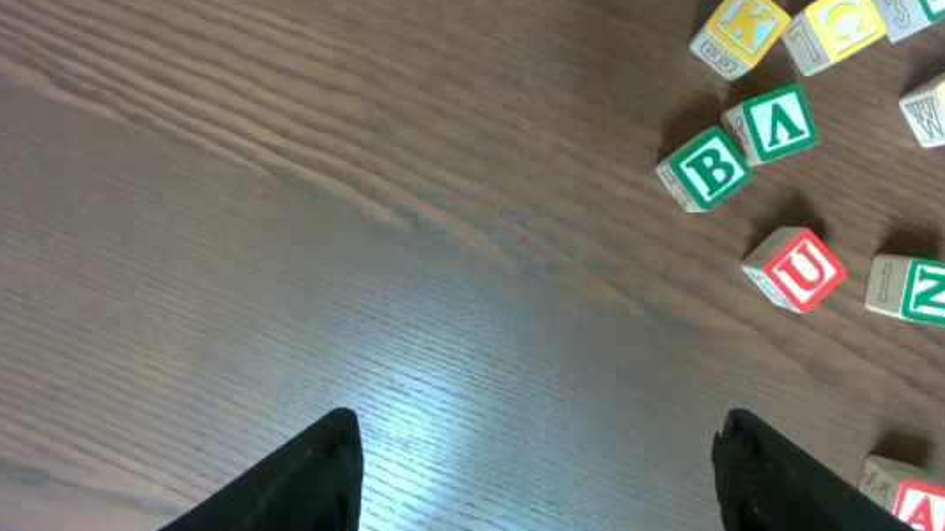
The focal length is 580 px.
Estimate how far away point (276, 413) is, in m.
0.303
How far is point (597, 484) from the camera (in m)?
0.305
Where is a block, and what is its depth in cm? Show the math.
Location: (733, 41)
Edge pixels: (716, 12), (764, 53)
Apparent size = sqrt((764 - 716)^2 + (53 - 12)^2) = 63 px
True size: about 3.0 cm
Depth = focal length * true size / apparent size = 580 * 3.0 / 63 = 27.6 cm
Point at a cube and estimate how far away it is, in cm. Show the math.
Location: (791, 266)
Edge pixels: (768, 240), (821, 298)
Apparent size = sqrt((821 - 768)^2 + (298 - 240)^2) = 79 px
True size: about 3.7 cm
Depth = focal length * true size / apparent size = 580 * 3.7 / 79 = 27.2 cm
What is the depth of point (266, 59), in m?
0.297
